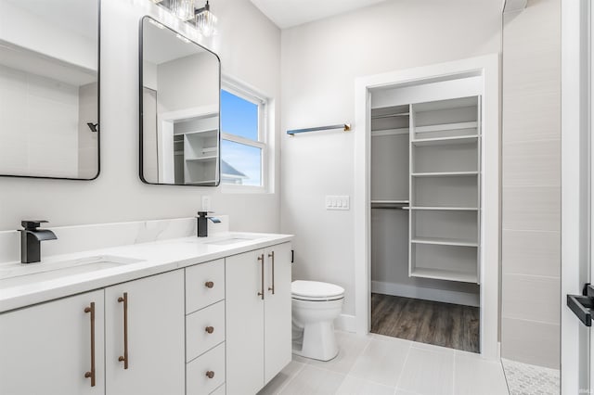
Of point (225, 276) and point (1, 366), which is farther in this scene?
point (225, 276)

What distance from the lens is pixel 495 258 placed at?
2184 mm

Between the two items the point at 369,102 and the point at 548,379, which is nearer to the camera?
the point at 548,379

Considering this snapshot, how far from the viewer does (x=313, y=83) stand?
2879 millimetres

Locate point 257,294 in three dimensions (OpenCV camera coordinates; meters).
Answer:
(-0.21, 0.52, 1.70)

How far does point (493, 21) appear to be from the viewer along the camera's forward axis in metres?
2.21

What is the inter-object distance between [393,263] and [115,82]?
10.5 ft

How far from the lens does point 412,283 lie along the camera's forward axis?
357 centimetres

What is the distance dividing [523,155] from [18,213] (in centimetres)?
271

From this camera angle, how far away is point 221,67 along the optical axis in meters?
2.29

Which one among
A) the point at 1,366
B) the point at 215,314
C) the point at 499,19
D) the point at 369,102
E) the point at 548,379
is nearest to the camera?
the point at 1,366

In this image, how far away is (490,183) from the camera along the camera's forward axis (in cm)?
219

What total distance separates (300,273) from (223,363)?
1.53 m

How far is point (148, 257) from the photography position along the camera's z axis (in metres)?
1.26

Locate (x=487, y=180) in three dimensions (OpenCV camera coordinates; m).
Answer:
(1.33, -0.12, 2.20)

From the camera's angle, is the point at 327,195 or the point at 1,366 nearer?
the point at 1,366

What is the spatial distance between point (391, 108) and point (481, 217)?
1611mm

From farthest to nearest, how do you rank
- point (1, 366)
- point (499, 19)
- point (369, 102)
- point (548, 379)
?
point (369, 102) > point (499, 19) > point (548, 379) > point (1, 366)

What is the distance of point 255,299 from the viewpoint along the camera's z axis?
1682 millimetres

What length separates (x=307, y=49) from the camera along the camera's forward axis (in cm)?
291

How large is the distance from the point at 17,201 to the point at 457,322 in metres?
3.24

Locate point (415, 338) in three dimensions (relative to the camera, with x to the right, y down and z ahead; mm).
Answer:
(958, 1146, 2549)

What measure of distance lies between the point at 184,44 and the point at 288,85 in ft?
4.03
